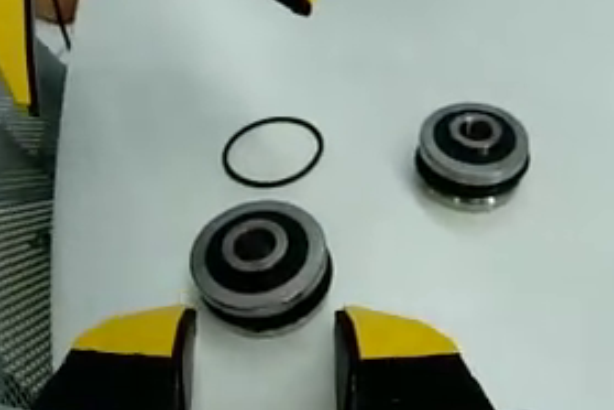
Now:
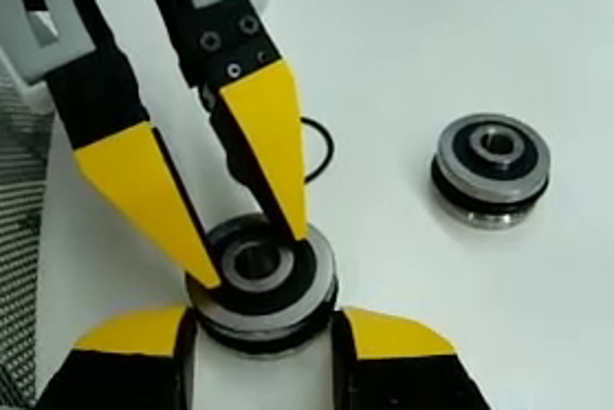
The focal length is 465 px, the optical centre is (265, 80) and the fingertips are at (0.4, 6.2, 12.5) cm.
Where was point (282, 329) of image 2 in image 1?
[280, 304]
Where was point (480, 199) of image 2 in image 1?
[463, 183]
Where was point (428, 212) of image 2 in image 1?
[412, 198]
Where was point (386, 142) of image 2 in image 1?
[370, 133]
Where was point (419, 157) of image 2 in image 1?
[402, 146]
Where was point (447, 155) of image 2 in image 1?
[429, 144]
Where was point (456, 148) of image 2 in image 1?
[437, 137]
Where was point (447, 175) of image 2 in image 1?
[430, 162]
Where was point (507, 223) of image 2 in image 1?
[491, 205]
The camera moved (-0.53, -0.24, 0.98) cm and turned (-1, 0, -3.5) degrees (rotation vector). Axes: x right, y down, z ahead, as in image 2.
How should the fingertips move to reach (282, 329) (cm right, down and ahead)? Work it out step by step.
Match in image 1: (280, 304)
Lens distortion: too large to triangulate
Depth by eye ≈ 10.6 cm
Right of the camera ≈ 0.4 cm
Down from the camera ≈ 6.3 cm
From the fingertips = (right, down, depth) − fingertips = (0.4, 6.3, 10.6) − (0.4, 6.2, 12.5) = (0.0, 0.1, -1.9) cm
Between the fingers? yes
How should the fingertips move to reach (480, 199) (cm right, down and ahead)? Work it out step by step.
Match in image 1: (463, 183)
Lens distortion: too large to triangulate
Depth by eye ≈ 13.4 cm
Right of the camera ≈ 6.9 cm
Down from the camera ≈ 3.8 cm
From the fingertips = (right, down, depth) − fingertips = (6.9, 3.8, 13.4) − (0.4, 6.2, 12.5) = (6.5, -2.4, 0.9) cm
Between the fingers? no
